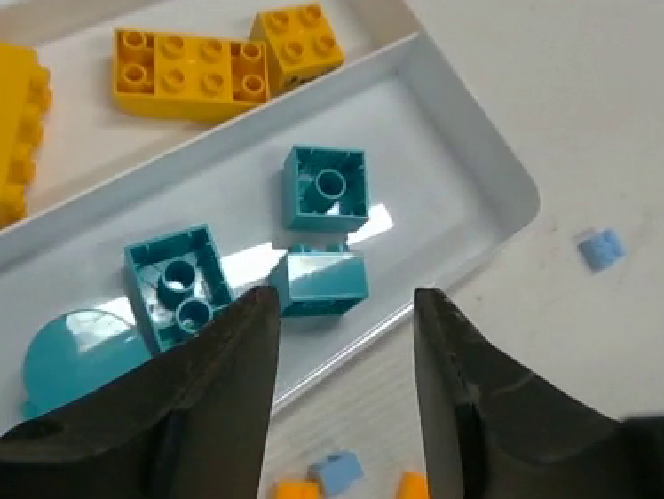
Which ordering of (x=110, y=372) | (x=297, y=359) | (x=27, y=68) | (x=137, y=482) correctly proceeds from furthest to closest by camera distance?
(x=297, y=359) → (x=27, y=68) → (x=110, y=372) → (x=137, y=482)

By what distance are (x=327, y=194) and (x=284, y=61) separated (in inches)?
2.41

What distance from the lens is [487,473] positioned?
6.5 cm

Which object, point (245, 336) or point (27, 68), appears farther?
point (27, 68)

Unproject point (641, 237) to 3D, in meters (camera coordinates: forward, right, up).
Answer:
(0.361, 0.166, 0.007)

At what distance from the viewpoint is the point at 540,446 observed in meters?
0.067

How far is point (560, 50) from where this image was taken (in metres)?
0.383

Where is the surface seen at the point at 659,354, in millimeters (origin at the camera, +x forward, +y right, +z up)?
(342, 166, -53)

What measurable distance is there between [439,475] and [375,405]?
19.1cm

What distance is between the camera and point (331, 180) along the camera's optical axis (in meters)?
0.294

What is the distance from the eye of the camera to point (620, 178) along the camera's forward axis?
14.49 inches

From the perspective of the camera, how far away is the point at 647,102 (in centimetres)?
39.1

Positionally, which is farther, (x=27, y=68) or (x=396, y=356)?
(x=396, y=356)

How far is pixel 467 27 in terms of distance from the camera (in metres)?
0.368

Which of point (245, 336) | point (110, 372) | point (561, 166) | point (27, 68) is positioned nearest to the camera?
point (245, 336)

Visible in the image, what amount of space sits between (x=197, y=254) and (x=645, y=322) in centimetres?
22.7

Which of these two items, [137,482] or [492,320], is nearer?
[137,482]

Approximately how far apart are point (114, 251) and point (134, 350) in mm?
55

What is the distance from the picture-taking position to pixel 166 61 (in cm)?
28.7

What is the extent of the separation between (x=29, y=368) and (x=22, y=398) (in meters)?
0.033

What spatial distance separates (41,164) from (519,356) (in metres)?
0.221

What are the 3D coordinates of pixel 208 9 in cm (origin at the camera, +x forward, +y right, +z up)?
(32.2, -5.7, 11.1)

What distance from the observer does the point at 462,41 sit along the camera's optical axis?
0.364 m
